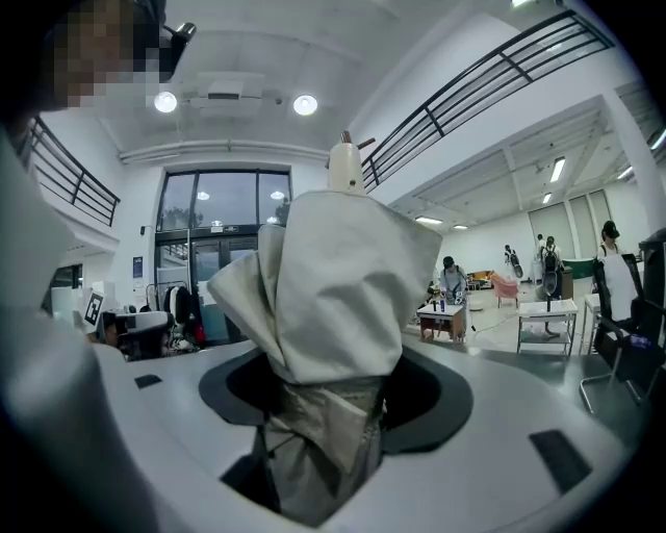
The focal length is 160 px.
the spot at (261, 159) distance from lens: 3640mm
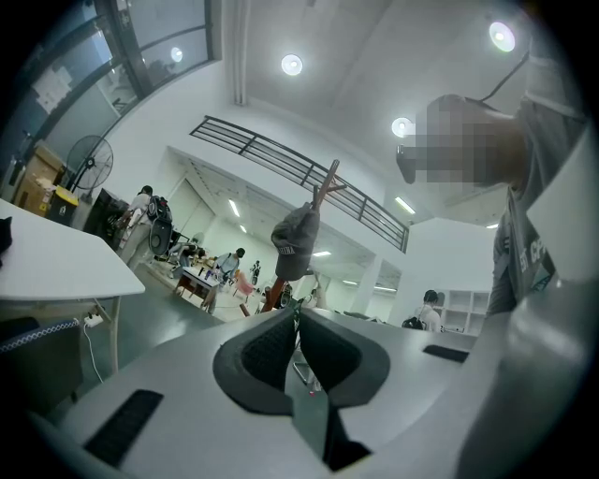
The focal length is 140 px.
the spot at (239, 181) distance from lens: 2570mm
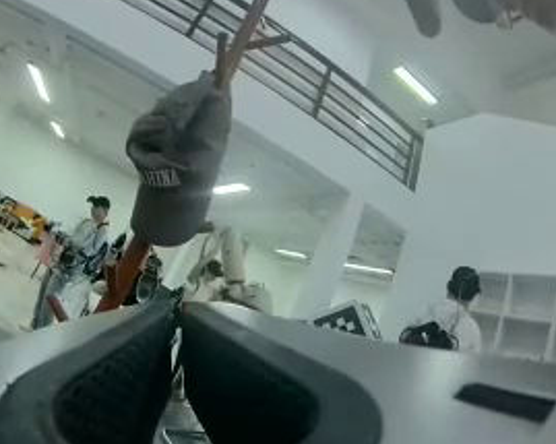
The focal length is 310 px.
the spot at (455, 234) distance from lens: 3116mm
